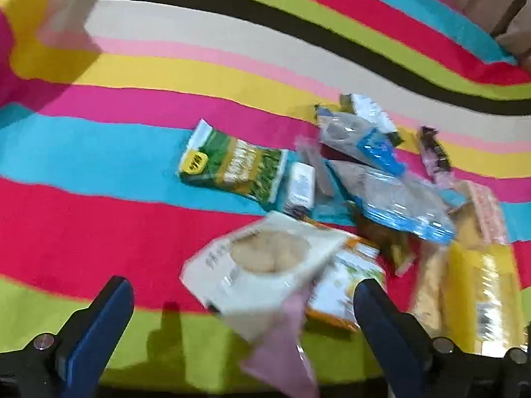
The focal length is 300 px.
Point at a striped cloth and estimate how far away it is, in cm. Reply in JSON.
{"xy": [52, 230], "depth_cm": 15.5}
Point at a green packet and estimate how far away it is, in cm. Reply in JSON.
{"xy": [234, 168], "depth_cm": 19.7}
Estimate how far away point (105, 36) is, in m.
0.255
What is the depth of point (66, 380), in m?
0.059
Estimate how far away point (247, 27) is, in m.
0.299
